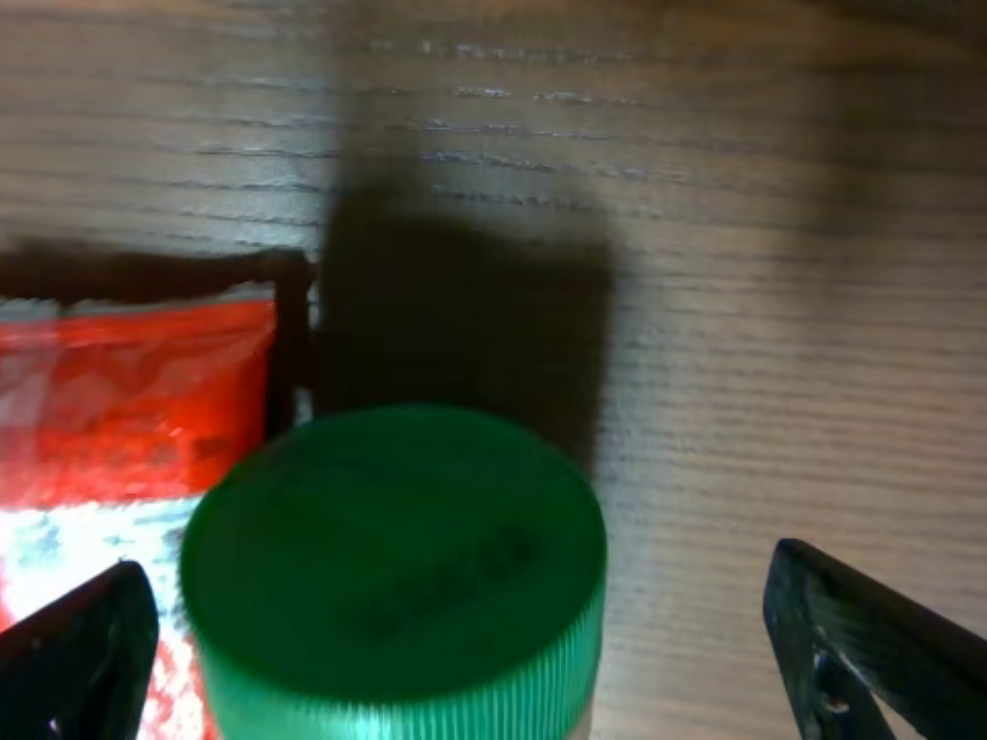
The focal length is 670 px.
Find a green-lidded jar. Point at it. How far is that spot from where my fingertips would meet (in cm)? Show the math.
Where the fingertips would meet: at (442, 612), depth ~ 9.5 cm
Green-lidded jar: at (393, 553), depth ~ 9.4 cm
Forward = object depth - fingertip depth = 9.4 - 9.5 = -0.1 cm
Right of the fingertips ~ -0.7 cm
Down from the fingertips ~ -0.9 cm
Straight-line distance = sqrt(forward**2 + right**2 + down**2) = sqrt((-0.1)**2 + (-0.7)**2 + (-0.9)**2) = 1.1 cm
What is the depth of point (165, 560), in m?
0.118
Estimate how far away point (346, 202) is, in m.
0.113
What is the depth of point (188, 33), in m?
0.102
